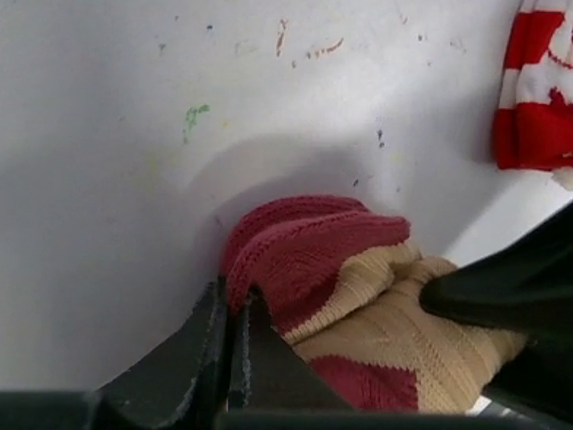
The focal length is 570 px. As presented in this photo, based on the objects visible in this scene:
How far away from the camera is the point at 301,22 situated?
0.494 feet

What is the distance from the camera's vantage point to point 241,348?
9.9 centimetres

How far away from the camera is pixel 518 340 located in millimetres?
180

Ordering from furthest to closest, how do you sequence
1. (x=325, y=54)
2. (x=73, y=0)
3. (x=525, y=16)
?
(x=525, y=16), (x=325, y=54), (x=73, y=0)

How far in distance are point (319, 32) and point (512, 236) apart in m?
0.151

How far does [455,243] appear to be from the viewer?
0.231 metres

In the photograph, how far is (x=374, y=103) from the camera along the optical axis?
17.7 cm

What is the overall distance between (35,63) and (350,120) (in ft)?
0.301

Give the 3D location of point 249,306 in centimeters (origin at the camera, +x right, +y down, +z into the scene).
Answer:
(-0.8, 2.0, 12.4)

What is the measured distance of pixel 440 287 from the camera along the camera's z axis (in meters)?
0.181

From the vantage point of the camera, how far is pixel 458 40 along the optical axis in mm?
193

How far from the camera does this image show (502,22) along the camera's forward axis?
20.6cm

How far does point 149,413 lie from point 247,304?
0.056m

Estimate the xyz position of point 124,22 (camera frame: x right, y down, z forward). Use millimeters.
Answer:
(-34, -41, 121)

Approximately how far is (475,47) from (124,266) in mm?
141

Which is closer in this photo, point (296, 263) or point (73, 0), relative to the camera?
point (73, 0)

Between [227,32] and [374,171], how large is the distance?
2.81 inches

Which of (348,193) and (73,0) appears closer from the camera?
(73,0)

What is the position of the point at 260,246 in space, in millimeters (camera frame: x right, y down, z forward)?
(-6, 7, 134)

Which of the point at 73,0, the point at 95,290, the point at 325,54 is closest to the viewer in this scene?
the point at 73,0

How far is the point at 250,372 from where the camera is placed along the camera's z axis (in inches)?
3.47

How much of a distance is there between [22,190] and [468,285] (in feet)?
0.415
